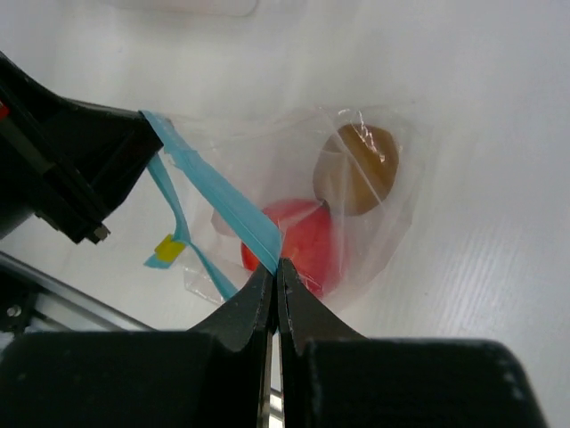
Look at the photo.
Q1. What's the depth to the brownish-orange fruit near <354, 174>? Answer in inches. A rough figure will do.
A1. About 12 inches.

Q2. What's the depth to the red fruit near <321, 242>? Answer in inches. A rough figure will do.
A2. About 11 inches.

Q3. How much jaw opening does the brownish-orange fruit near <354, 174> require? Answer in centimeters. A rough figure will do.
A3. Approximately 7 centimeters.

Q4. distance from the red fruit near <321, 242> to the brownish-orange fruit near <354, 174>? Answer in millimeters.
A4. They're about 66 millimeters apart.

